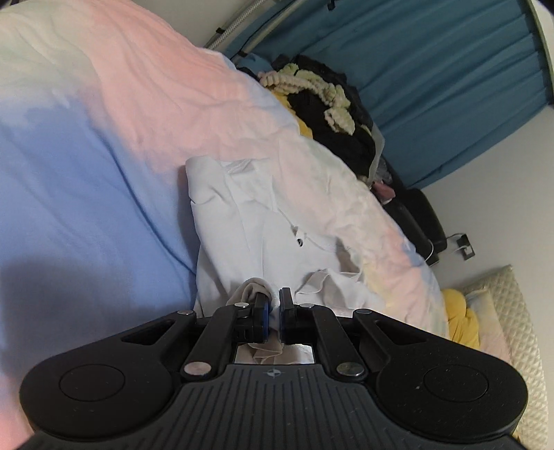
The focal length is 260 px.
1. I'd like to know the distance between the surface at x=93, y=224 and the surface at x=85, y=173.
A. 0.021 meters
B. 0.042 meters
B
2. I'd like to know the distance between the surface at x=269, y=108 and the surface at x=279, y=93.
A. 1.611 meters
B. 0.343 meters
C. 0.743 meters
C
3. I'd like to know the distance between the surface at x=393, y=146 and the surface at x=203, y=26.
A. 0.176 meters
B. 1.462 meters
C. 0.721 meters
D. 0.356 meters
B
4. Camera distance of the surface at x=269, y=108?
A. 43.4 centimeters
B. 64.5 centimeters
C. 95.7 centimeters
A
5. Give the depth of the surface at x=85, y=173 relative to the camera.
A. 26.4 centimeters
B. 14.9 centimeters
B
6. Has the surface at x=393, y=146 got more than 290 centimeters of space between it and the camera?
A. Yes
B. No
B
